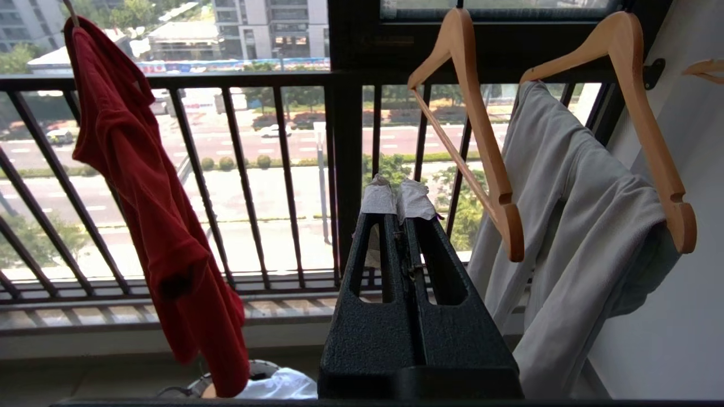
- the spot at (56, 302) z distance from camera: 1.38 meters
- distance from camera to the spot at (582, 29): 0.77 meters
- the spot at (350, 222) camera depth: 1.15 meters
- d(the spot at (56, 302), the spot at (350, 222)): 1.18 meters
